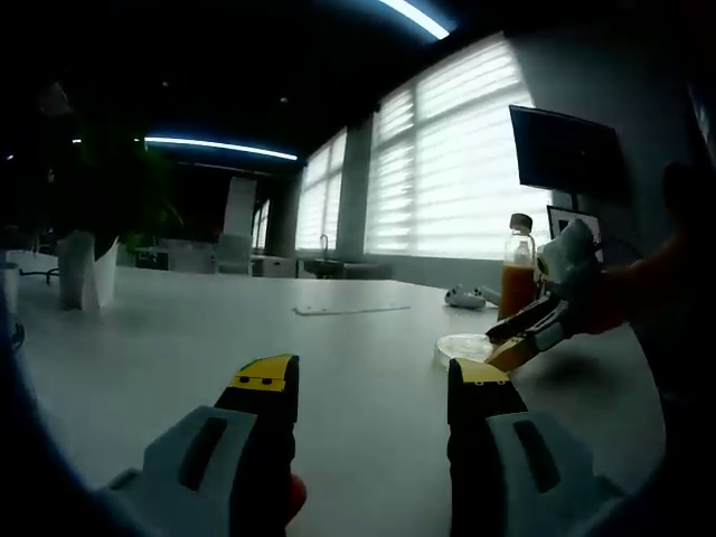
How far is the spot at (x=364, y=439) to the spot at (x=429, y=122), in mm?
2200 mm
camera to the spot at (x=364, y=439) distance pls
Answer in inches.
5.2 in
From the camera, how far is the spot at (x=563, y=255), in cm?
19.4 cm
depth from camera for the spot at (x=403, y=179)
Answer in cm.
202.9 cm
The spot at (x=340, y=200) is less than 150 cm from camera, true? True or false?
false
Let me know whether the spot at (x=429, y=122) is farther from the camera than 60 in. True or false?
true
